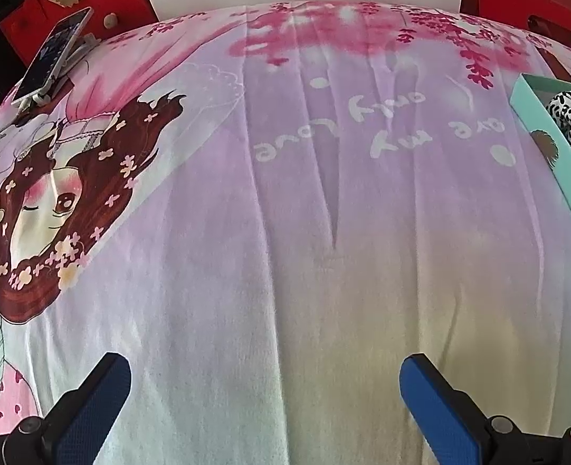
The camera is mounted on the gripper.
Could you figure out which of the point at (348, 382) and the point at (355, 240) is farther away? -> point at (355, 240)
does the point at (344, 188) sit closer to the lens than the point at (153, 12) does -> yes
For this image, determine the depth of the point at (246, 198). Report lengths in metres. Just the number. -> 0.169
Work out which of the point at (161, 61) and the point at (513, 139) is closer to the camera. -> point at (513, 139)
